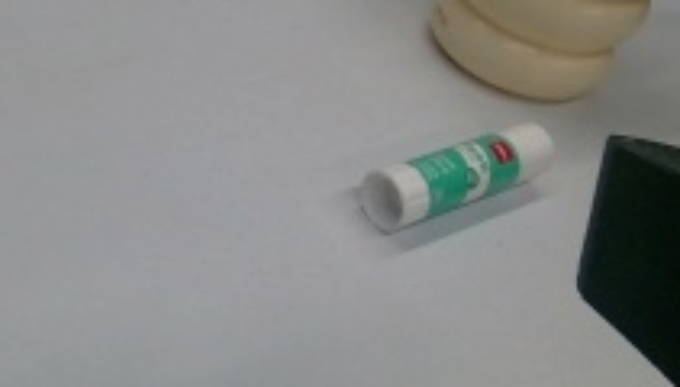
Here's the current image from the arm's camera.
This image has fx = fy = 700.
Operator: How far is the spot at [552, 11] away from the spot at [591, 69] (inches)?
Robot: Straight line: 2.0 inches.
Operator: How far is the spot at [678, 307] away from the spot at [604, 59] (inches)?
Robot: Straight line: 13.3 inches.
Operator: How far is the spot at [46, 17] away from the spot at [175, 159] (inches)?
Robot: Straight line: 4.5 inches.
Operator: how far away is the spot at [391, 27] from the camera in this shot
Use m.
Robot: Depth: 0.424 meters.
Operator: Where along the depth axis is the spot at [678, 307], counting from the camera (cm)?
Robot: It's roughly 9.2 centimeters from the lens.
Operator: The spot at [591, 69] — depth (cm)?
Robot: 40.1 centimeters, roughly.
